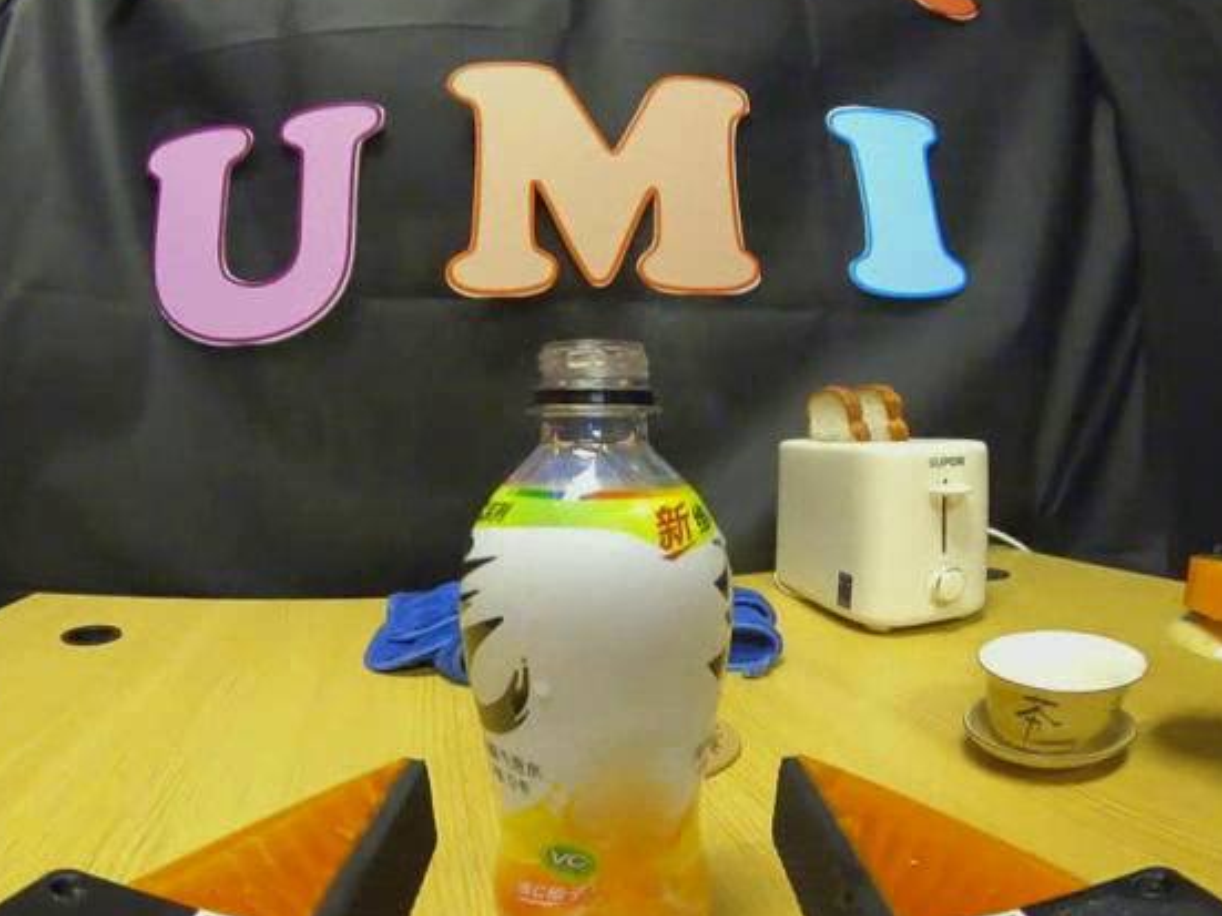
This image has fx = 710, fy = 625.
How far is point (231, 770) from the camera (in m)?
0.30
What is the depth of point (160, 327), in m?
0.71
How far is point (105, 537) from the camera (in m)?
0.68
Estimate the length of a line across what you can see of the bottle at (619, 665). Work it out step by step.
Physical size ≈ 5.6 cm
Opposite edges: (466, 665), (724, 665)
Size in pixels = 724 - 466 = 258 px
